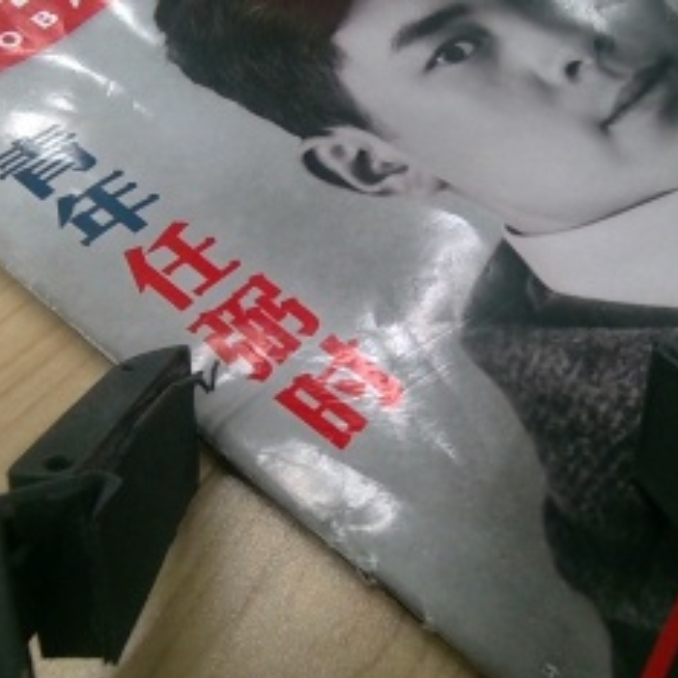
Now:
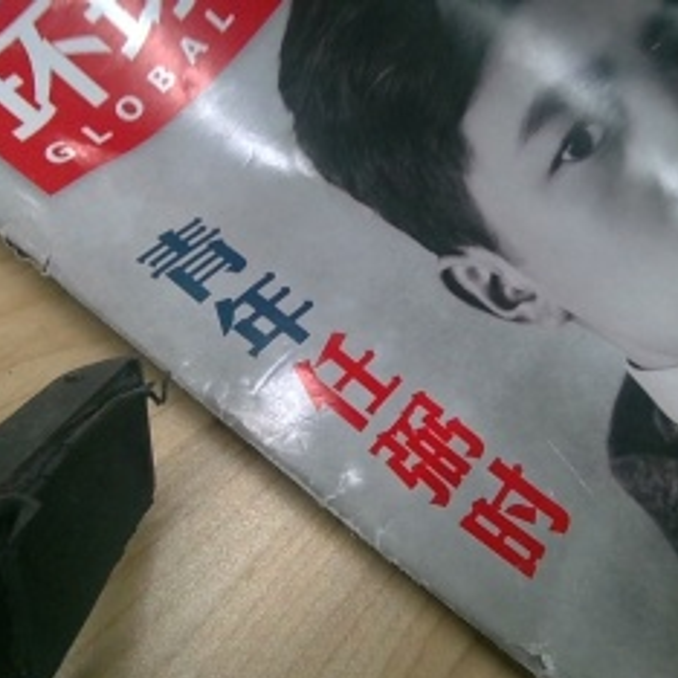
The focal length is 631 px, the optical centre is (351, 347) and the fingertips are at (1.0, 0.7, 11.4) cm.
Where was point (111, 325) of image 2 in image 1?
out of view
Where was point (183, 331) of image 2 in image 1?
[21, 226]
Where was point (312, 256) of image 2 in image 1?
[168, 154]
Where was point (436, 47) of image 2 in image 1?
out of view
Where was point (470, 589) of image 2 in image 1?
[271, 459]
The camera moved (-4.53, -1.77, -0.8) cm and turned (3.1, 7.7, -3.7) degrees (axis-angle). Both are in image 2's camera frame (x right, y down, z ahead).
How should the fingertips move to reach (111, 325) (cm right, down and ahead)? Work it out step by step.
Match in image 1: out of view, so can't triangulate
Depth by eye ≈ 12.0 cm
Right of the camera = (x - centre x) * depth / focal length = (111 - 351) * 12.0 / 631 = -4.6 cm
Down from the camera = (y - centre y) * depth / focal length = (325 - 347) * 12.0 / 631 = -0.4 cm
Offset = (right, down, depth) - fingertips = (-4.6, -0.4, 12.0) - (1.0, 0.7, 11.4) = (-5.6, -1.1, 0.6) cm
Between the fingers? no
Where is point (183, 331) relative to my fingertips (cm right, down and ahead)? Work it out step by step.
Match in image 1: (21, 226)
Lens distortion: small
Without the rotation = (21, 226) rotated by (-3.1, -7.7, 3.7) degrees = (-83, 227)
Parallax in x = -83 - 183 = -266 px
Pixels from centre = -83 - 351 = -434 px
Depth = (focal length * move right - pixels from centre * move ahead) / parallax = (631 * (-4.53) - (-434) * (-0.8)) / (-266) = (-2858.43 - 347.2) / (-266) = -3205.63 / (-266) = 12.1 cm
Right of the camera = (x - centre x) * depth / focal length = (183 - 351) * 12.1 / 631 = -3.2 cm
Down from the camera = (y - centre y) * depth / focal length = (331 - 347) * 12.1 / 631 = -0.3 cm
Offset = (right, down, depth) - fingertips = (-3.2, -0.3, 12.1) - (1.0, 0.7, 11.4) = (-4.2, -1.0, 0.7) cm
Between the fingers? maybe
